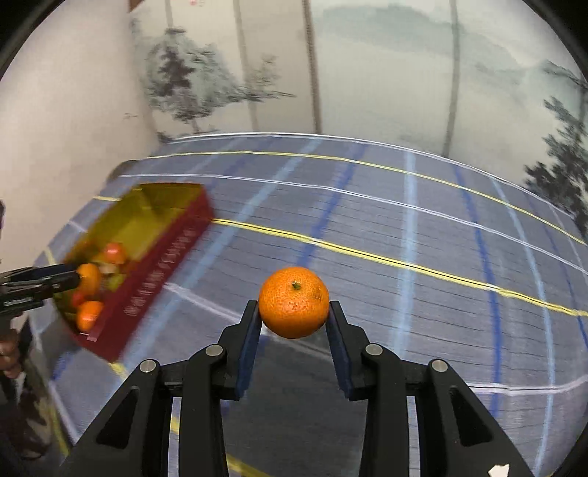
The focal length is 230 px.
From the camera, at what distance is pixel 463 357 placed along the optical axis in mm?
130

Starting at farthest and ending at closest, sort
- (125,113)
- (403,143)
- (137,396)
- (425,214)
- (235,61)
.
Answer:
(125,113), (235,61), (403,143), (425,214), (137,396)

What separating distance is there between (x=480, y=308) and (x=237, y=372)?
0.219 meters

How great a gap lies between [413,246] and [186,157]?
0.537 m

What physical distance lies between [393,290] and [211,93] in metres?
1.390

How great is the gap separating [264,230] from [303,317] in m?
0.173

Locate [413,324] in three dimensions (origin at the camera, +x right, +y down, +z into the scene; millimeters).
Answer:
(101, 63, 162)

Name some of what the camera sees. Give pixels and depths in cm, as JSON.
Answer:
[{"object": "blue-grey checked tablecloth", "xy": [404, 239], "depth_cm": 23.0}, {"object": "tin", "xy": [158, 264], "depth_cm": 20.5}]

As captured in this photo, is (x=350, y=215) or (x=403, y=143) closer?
(x=350, y=215)

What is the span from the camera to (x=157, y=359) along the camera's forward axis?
15.7cm

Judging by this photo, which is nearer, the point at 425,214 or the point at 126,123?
the point at 425,214

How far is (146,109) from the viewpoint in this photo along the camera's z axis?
4.210 ft

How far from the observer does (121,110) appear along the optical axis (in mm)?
1107

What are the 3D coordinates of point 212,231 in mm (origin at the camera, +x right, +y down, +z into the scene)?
(-101, -22, 271)

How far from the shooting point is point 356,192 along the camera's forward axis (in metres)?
0.301

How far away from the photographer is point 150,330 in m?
0.178

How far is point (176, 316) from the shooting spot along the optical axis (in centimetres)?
18.9

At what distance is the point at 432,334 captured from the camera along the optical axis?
0.152 m
